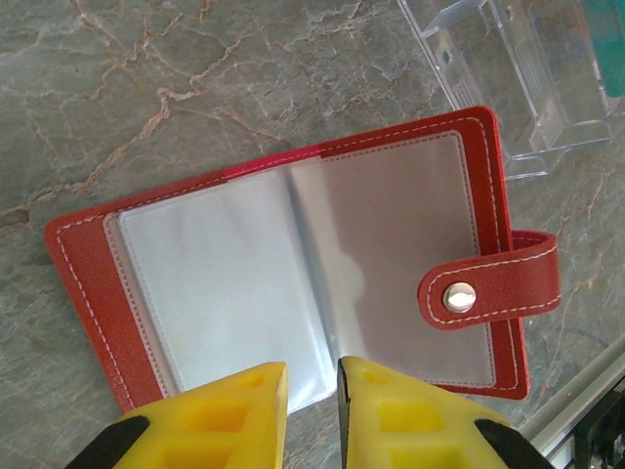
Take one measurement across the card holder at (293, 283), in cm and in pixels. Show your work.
Real span ≈ 14.2 cm
Edges: (95, 348), (554, 239)
Apparent span = √((554 - 95)² + (348 - 239)²) = 472 px
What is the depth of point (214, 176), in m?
0.134
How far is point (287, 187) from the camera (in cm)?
14.0
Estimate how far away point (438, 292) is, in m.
0.114
